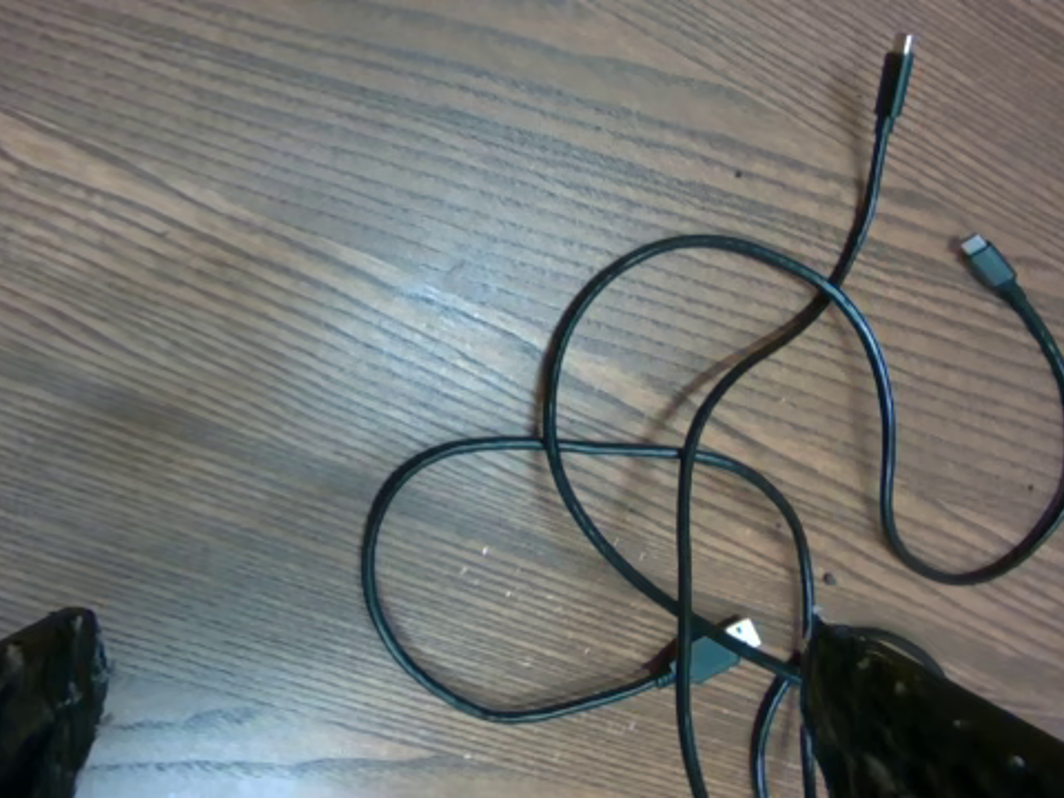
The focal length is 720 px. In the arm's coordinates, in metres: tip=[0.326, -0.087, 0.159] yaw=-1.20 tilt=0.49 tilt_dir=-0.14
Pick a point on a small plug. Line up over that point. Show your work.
Small plug: at (898, 63)
Where the gripper would land: (344, 477)
Offset right in the image ≈ 0.227 m
Offset up in the image ≈ 0.168 m
Image right, in the arm's axes = (cos(yaw), sin(yaw)) = (cos(-1.20), sin(-1.20)) = (0.362, -0.932)
Image up, in the arm's axes = (-sin(yaw), cos(yaw)) = (0.932, 0.362)
Move = offset right · image right + offset up · image up = 0.227 · (0.362, -0.932) + 0.168 · (0.932, 0.362) = (0.239, -0.151) m
Goal = tip + move = (0.326, -0.087) + (0.239, -0.151) = (0.565, -0.238) m
Length of the move = √(0.239² + (-0.151)²) = 0.283 m
Lined up before the move (within 0.02 m)? 0.283 ≥ 0.02, so no
